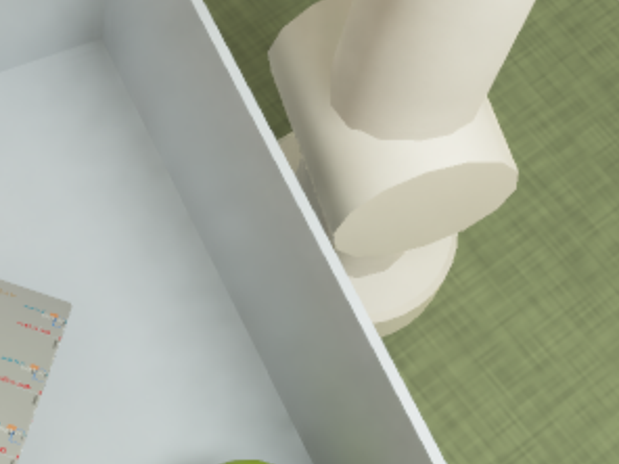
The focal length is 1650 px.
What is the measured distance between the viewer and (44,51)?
37.36 inches

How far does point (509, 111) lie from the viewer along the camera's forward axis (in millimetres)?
993

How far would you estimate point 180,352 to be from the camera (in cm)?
89.1

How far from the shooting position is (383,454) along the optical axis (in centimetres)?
76.5
